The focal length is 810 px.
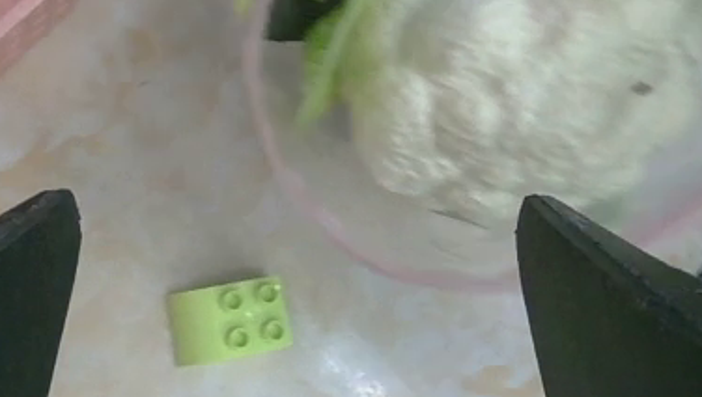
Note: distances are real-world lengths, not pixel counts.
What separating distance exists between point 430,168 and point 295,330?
0.571 feet

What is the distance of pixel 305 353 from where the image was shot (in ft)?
1.261

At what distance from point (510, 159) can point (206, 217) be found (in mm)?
189

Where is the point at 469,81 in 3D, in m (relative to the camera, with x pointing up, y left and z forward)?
(0.032, -0.031, 0.215)

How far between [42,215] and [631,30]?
15.8cm

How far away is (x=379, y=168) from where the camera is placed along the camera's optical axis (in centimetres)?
24.0

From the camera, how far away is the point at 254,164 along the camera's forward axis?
389mm

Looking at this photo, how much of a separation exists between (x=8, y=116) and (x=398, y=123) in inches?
8.08

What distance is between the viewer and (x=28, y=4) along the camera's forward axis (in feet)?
0.913

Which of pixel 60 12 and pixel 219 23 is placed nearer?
pixel 60 12

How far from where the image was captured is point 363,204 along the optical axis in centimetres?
40.8

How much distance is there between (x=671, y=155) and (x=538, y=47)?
53mm

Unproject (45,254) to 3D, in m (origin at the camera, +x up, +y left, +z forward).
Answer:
(-0.009, 0.050, 0.130)

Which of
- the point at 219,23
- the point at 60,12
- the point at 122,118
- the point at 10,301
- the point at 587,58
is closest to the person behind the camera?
the point at 10,301

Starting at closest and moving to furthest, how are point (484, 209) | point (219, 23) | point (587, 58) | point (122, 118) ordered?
1. point (587, 58)
2. point (484, 209)
3. point (122, 118)
4. point (219, 23)

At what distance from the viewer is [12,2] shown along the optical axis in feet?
1.161

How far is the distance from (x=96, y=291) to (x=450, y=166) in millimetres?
191

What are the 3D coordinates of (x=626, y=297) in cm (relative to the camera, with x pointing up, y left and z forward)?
(-1.2, -3.4, 10.4)

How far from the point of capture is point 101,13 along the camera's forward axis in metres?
0.370

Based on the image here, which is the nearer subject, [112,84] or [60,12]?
[60,12]

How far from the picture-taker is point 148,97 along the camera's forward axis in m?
0.373

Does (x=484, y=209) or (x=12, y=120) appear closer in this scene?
(x=484, y=209)

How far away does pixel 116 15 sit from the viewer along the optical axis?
1.224 feet
